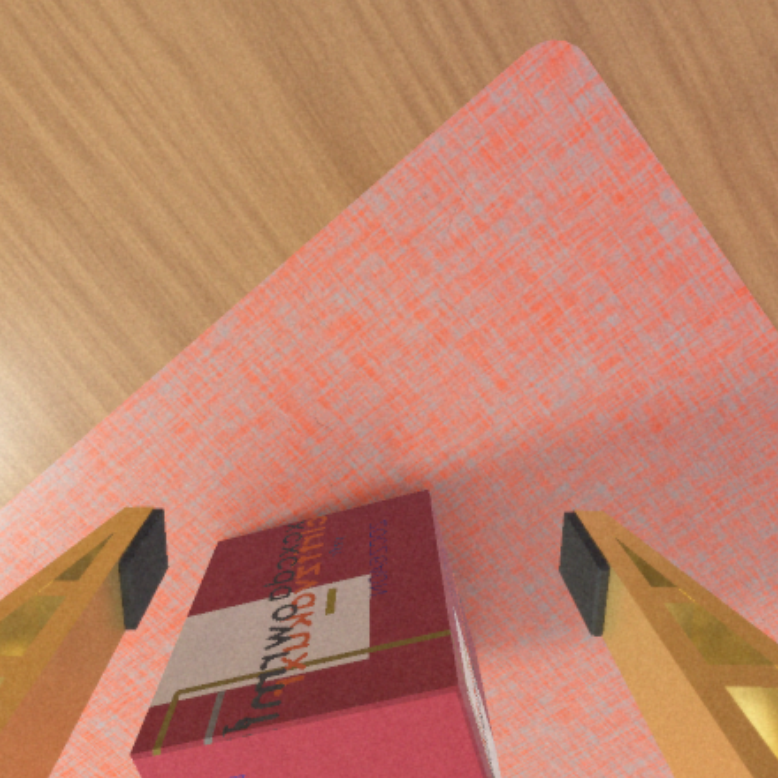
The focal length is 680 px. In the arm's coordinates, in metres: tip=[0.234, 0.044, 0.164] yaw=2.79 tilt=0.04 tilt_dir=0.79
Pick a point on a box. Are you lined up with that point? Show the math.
Box: pixel (324, 667)
Where the gripper would land: (369, 366)
Error right in the image ~ -0.009 m
Error up in the image ~ -0.048 m
Image right, in the arm's axes = (cos(yaw), sin(yaw)) = (cos(2.79), sin(2.79)) = (-0.939, 0.344)
Image up, in the arm's axes = (-sin(yaw), cos(yaw)) = (-0.344, -0.939)
Move = error right * image right + error up * image up = -0.009 * (-0.939, 0.344) + (-0.048) * (-0.344, -0.939) = (0.025, 0.042) m
Target = tip + move = (0.234, 0.044) + (0.025, 0.042) = (0.259, 0.086) m
Distance to move = sqrt(0.025**2 + 0.042**2) = 0.049 m
Lined up (within 0.02 m)? 0.049 >= 0.02, so no
